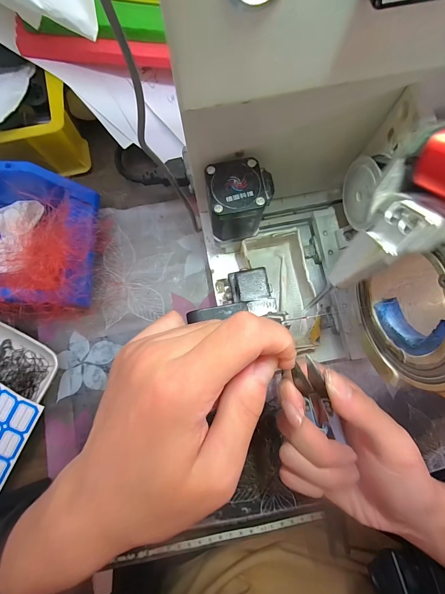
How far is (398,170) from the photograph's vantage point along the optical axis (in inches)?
5.18

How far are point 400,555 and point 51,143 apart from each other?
0.479m

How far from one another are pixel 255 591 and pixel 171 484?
348 millimetres

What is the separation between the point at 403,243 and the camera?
12.0 cm

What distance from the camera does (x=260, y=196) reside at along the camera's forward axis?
0.206m

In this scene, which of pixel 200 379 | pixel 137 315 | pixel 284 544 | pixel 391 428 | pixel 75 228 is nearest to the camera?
pixel 200 379

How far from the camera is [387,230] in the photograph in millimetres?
129

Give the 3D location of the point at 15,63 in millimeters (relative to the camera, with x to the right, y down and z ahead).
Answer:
(-201, -226, 274)

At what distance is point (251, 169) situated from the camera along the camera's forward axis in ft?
0.686

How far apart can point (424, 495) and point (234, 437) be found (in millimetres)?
125

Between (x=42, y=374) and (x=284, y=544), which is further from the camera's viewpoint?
(x=284, y=544)

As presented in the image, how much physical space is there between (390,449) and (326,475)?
1.74 inches

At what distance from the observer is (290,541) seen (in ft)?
1.166

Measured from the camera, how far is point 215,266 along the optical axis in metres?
0.291

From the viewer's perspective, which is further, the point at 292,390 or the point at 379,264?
the point at 292,390

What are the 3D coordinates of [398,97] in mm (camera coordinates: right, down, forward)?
(117, -132, 187)

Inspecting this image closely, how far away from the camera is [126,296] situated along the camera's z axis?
0.307 meters

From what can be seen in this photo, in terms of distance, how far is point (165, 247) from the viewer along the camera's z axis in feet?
1.046

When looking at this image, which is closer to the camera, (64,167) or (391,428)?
(391,428)

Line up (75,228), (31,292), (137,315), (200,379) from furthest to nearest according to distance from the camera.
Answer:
(137,315), (75,228), (31,292), (200,379)

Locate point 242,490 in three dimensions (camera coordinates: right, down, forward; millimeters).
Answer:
(20, 188, 274)

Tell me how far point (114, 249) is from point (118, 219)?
35 mm

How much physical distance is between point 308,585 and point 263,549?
5.9 cm
